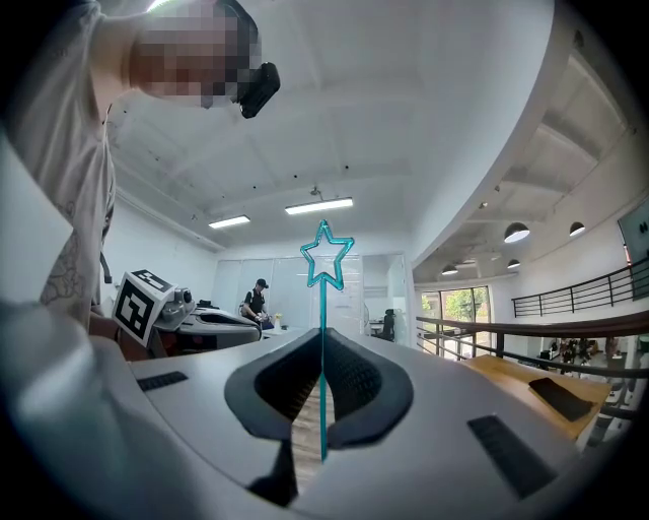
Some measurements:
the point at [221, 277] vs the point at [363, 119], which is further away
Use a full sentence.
Of the point at [221, 277] and the point at [363, 119], the one farther from the camera is the point at [221, 277].

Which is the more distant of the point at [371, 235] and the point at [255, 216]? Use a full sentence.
Measured from the camera, the farther of the point at [371, 235] and the point at [255, 216] is the point at [255, 216].

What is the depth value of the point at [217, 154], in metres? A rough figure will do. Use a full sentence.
The camera is separated from the point at [217, 154] by 2.3 m.

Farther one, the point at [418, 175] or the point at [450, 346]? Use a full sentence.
In terms of distance to the camera, between the point at [418, 175] and the point at [450, 346] the larger belongs to the point at [450, 346].

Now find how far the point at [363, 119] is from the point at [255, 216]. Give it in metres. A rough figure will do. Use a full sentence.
The direct distance between the point at [255, 216] and the point at [363, 119] works out to 3.5 m.

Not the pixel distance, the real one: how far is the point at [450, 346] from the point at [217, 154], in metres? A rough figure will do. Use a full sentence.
The 3D distance between the point at [450, 346] and the point at [217, 154] comes to 8.7 m.

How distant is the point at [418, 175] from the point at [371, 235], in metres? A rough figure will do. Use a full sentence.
Measured in 3D, the distance from the point at [371, 235] to the point at [418, 175] is 1.5 m.

